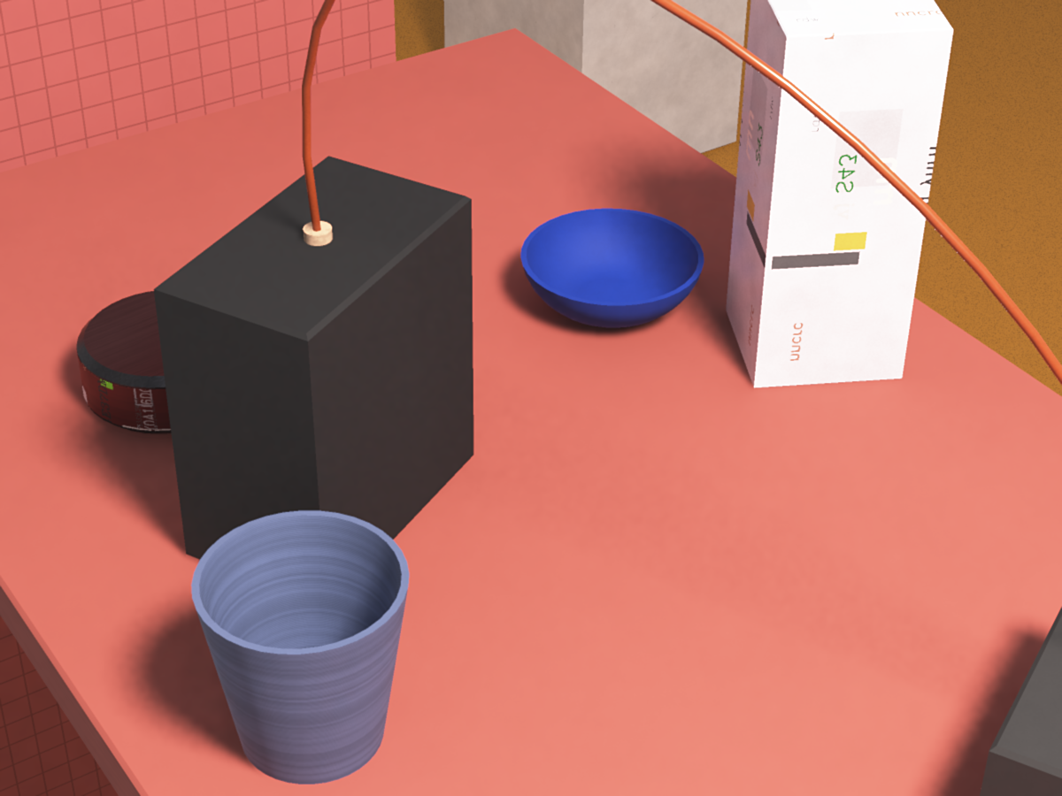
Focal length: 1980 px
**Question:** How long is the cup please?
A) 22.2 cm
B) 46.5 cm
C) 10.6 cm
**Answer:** C

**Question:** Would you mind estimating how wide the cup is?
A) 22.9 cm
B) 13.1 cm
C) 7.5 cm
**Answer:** C

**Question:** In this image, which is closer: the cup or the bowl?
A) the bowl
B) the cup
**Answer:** B

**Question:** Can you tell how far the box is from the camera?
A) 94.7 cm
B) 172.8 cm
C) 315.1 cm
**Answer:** A

